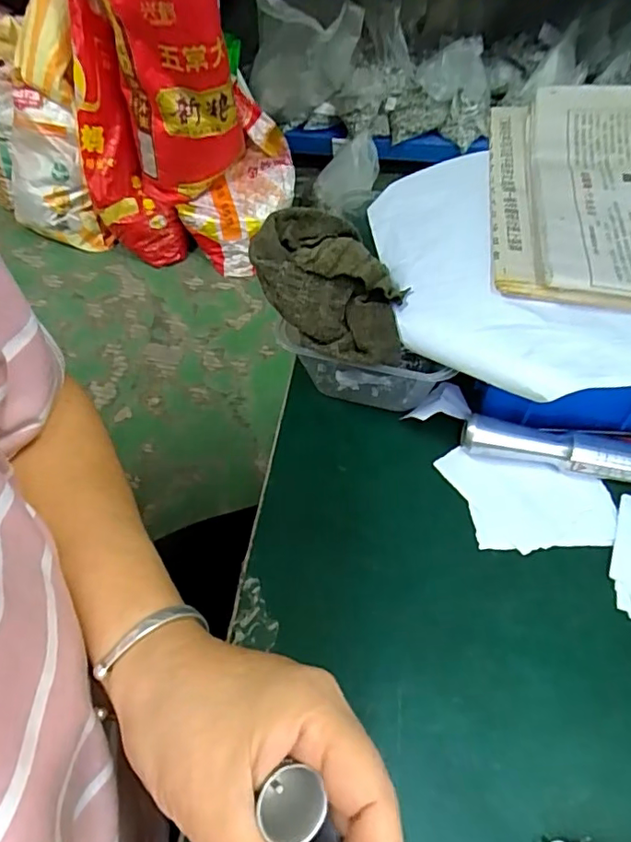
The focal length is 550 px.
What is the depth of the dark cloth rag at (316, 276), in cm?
31.4
